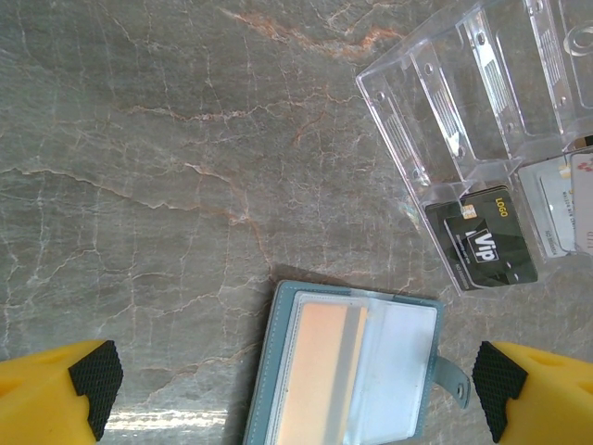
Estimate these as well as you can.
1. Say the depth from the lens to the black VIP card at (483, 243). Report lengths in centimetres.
26.4
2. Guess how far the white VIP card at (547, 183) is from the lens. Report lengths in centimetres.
24.4
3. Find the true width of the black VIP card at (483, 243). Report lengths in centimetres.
5.4
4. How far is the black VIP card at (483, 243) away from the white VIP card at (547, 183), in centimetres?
5.7
